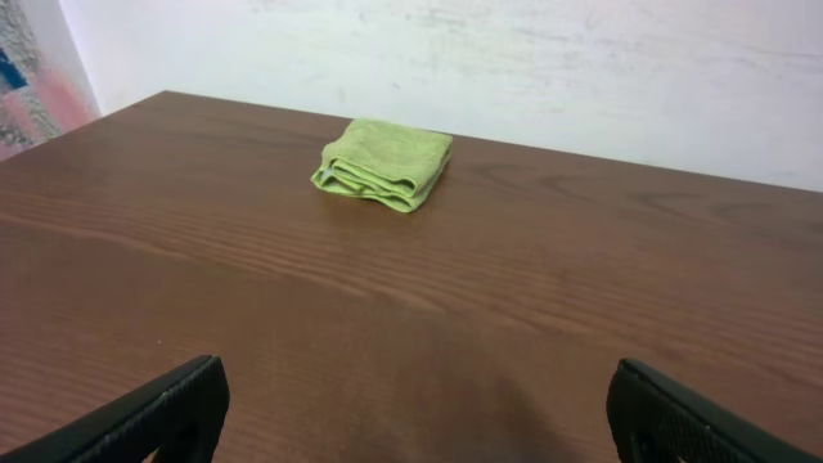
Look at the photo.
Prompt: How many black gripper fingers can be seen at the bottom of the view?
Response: Two fingers

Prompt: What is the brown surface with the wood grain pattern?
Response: It looks like a wooden tabletop.

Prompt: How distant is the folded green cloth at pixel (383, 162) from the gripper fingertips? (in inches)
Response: From the end effector fingertips to the folded green cloth at pixel (383, 162) it is 15.0 inches.

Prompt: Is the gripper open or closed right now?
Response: The gripper is open, with its two fingers spread wide apart.

